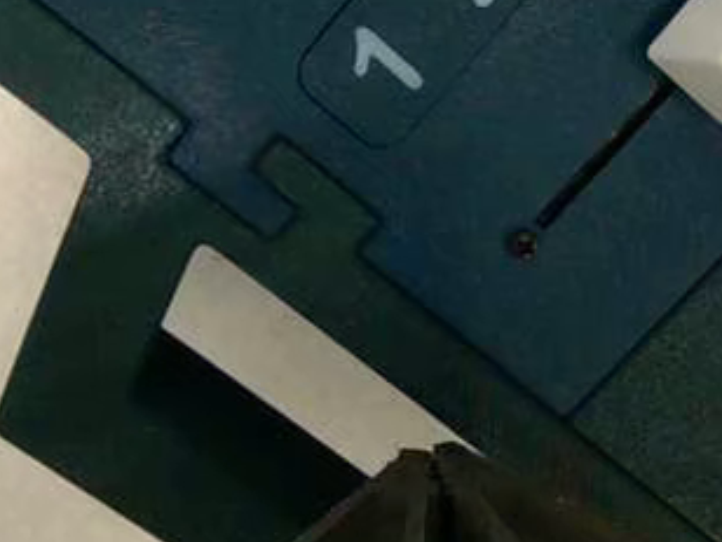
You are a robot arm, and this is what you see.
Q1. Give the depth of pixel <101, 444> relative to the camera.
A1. I'd estimate 12.4 centimeters.

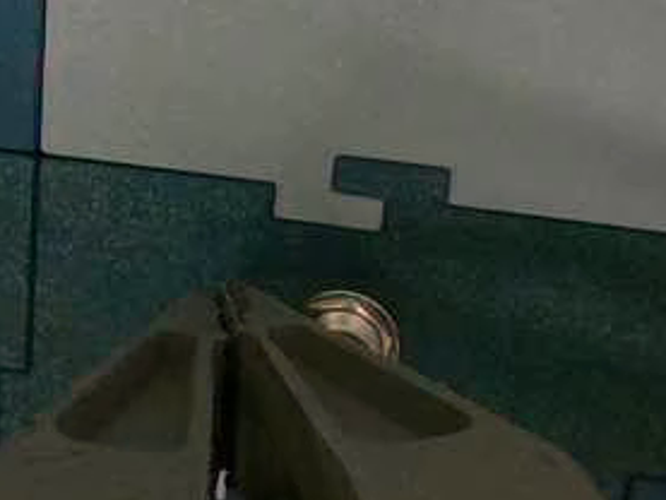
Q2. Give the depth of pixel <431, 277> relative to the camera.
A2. I'd estimate 15.1 centimeters.

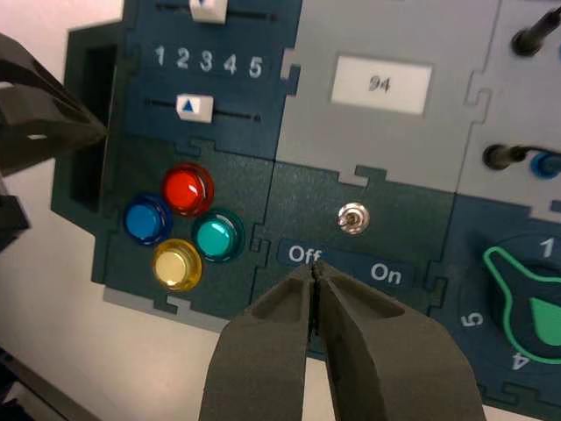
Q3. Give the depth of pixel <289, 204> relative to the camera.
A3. I'd estimate 20.5 centimeters.

